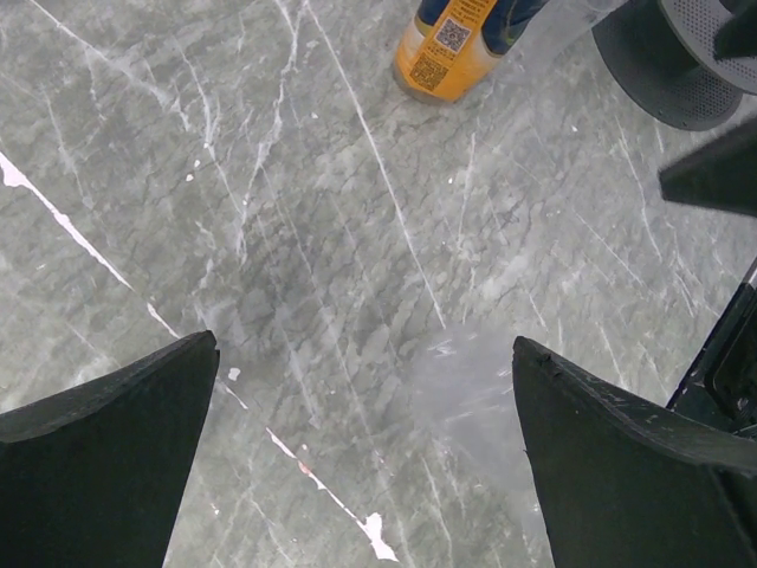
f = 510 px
Is the bottle at (460, 34) still farther away than 0.52 metres along the line the tool tip is pointing? Answer in JSON.
Answer: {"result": false}
What lateral offset separates the bottle at (460, 34) from the gripper's fingertips (metres)? Answer in JSON. Positive means right.
Answer: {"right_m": 0.050}
